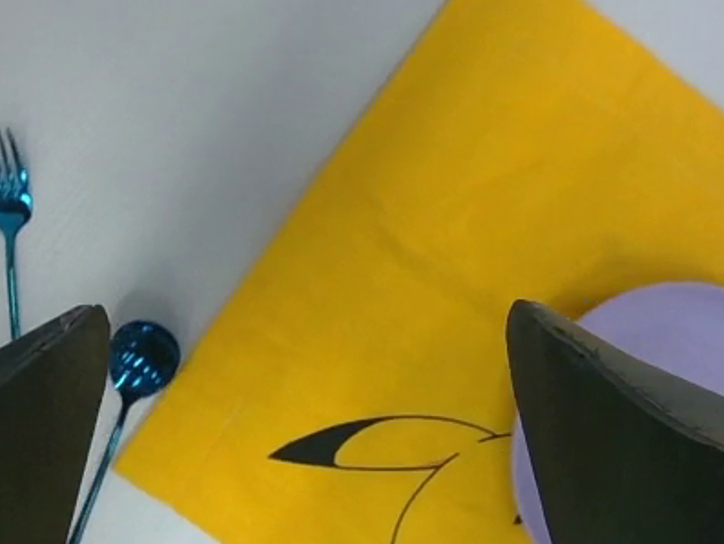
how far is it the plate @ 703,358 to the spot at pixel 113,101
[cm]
38.1 cm

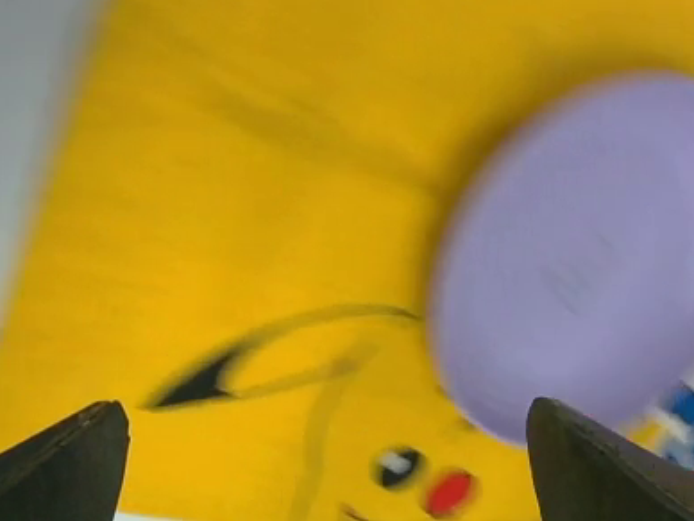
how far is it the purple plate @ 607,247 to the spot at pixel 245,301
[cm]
18.5 cm

